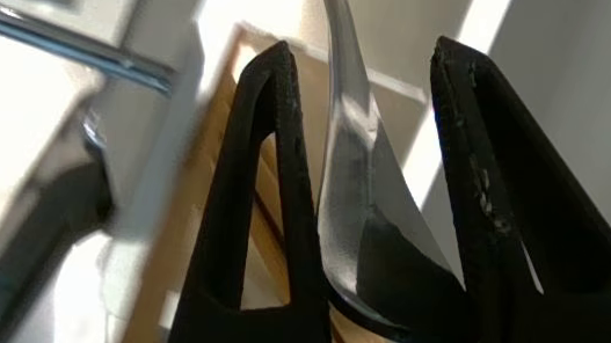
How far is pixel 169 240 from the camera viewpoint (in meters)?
0.192

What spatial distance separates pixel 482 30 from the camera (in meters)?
0.207

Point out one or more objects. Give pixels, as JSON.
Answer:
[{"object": "silver fork", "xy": [342, 148]}]

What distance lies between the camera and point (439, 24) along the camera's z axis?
21.2 centimetres

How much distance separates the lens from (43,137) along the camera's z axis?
73.4 cm

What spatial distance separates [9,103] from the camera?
71.5 cm
